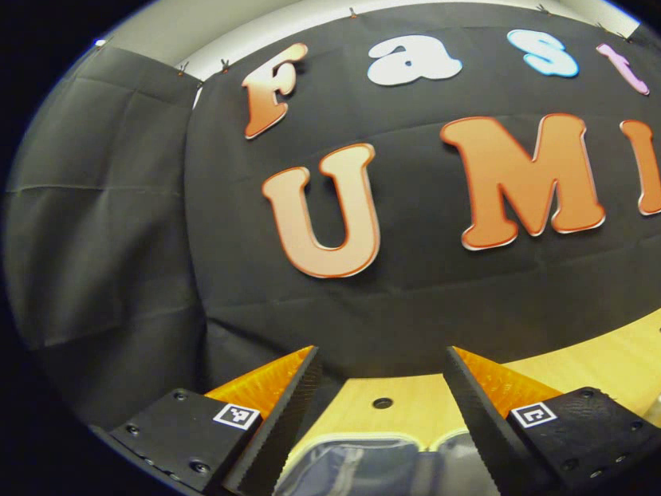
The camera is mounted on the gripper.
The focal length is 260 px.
Input: From where the camera sits, does point (164, 230) lie nearer than point (567, 93)?
Output: No.
Input: From where the camera sits, does point (198, 332) lie nearer than point (372, 194)?
Output: No.
Input: From where the camera sits, does point (523, 345) lie nearer than point (242, 202)?
Output: Yes.
Input: How far is point (242, 202) located from point (465, 96), in millimetres? Use a full sentence.
Output: The real-world distance between point (242, 202) and point (465, 96) is approximately 713mm.
Input: In this image, is point (465, 96) over 740mm away from the camera?
Output: No.
